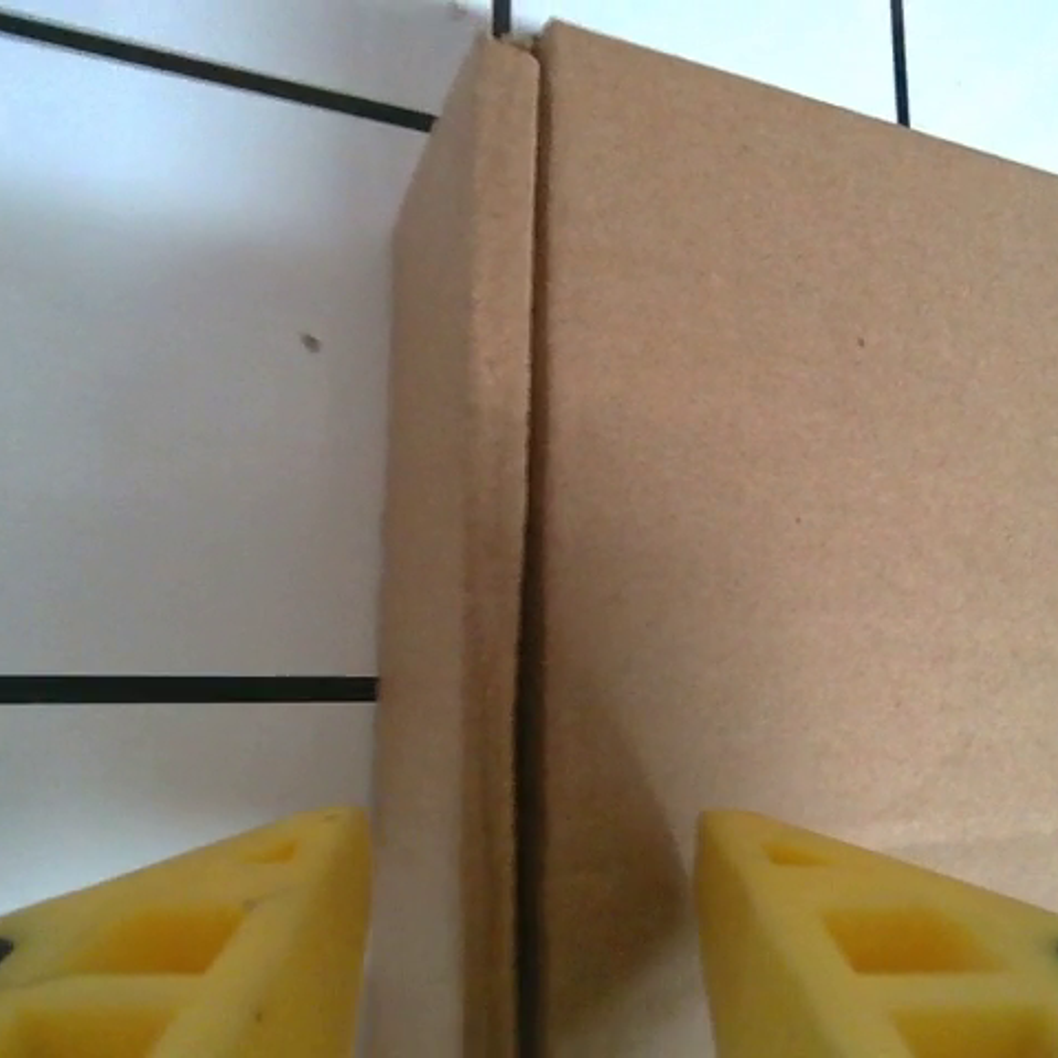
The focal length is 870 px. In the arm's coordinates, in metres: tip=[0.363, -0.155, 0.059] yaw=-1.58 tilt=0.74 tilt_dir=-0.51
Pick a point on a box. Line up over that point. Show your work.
Box: pixel (838, 402)
Spot straight below the gripper: (531, 851)
Gap right in the image ~ 0.041 m
Gap up in the image ~ 0.054 m
Image right, in the arm's axes = (cos(yaw), sin(yaw)) = (cos(-1.58), sin(-1.58)) = (-0.009, -1.000)
Image up, in the arm's axes = (-sin(yaw), cos(yaw)) = (1.000, -0.009)
Move = gap right * image right + gap up * image up = 0.041 * (-0.009, -1.000) + 0.054 * (1.000, -0.009) = (0.054, -0.041) m
Goal = tip + move = (0.363, -0.155) + (0.054, -0.041) = (0.417, -0.196) m
Length of the move = sqrt(0.054**2 + (-0.041)**2) = 0.068 m
Lined up before the move (within 0.02 m)? 0.068 >= 0.02, so no
